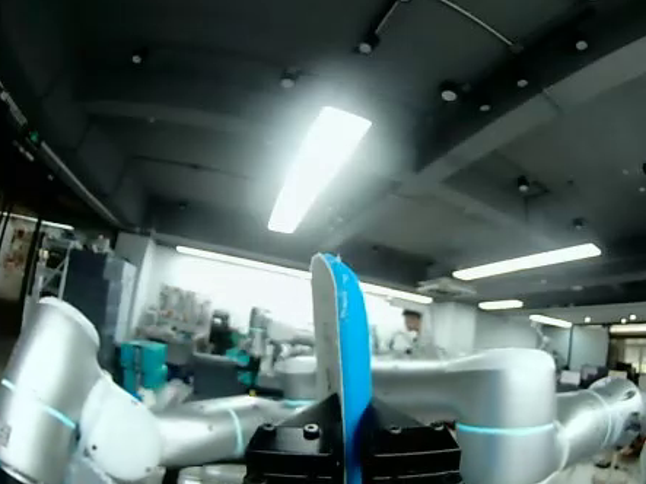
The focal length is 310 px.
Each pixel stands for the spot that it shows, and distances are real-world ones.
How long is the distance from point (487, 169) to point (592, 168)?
3.634 feet

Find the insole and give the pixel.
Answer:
(346, 413)

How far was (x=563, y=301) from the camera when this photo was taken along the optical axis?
4.607 m

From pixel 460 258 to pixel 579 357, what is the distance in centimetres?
326.0

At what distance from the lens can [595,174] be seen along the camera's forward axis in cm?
205.6

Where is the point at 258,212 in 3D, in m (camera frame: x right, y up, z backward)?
(-0.986, 0.473, -4.685)

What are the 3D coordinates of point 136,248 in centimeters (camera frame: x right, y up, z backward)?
(-341.0, 0.6, -489.9)

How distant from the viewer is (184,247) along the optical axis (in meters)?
5.106

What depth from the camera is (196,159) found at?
3.550 m

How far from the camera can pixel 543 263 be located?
319.5 centimetres

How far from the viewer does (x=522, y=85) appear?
1.425 meters

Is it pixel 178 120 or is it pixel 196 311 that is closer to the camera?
pixel 178 120

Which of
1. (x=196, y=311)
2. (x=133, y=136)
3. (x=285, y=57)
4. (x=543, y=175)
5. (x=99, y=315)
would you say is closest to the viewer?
(x=99, y=315)

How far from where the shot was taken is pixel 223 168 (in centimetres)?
365.9

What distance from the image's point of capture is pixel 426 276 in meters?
5.059

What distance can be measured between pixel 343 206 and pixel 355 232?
366mm

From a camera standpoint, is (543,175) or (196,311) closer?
(543,175)

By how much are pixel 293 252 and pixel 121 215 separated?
10.050ft
